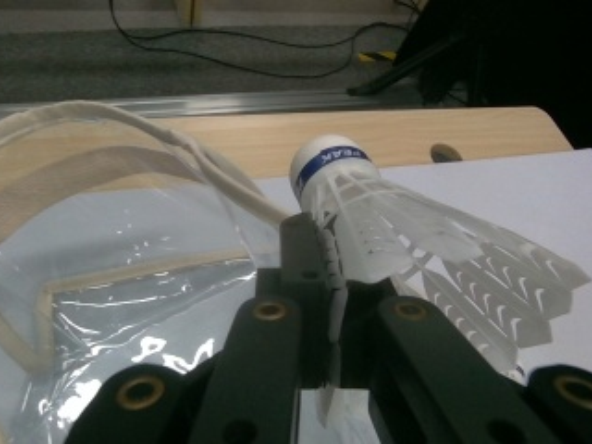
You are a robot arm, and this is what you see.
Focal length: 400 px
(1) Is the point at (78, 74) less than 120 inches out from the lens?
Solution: Yep.
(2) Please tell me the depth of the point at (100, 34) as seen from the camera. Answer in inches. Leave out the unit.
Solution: 51.8
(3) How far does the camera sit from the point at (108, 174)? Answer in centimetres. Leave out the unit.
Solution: 25.6
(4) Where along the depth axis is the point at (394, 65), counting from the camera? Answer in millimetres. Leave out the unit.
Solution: 1564
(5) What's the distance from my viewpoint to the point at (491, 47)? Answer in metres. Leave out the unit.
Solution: 1.460
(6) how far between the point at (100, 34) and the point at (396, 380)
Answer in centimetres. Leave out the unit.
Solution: 156.7
